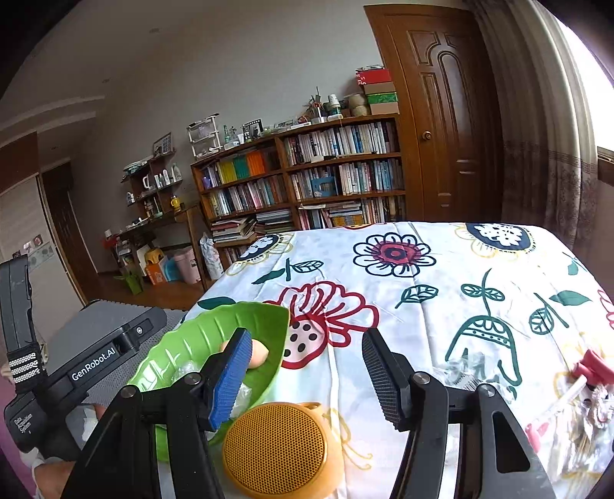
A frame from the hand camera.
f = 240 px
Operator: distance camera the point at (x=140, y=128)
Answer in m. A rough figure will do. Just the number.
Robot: 1.76
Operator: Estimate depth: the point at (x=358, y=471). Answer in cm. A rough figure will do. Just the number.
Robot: 14
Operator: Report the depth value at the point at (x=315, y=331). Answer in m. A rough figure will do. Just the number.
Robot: 0.29
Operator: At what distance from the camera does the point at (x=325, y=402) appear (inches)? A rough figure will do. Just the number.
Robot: 8
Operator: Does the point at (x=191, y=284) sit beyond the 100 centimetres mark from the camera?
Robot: yes
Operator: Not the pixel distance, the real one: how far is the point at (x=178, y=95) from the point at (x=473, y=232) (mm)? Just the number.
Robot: 2495
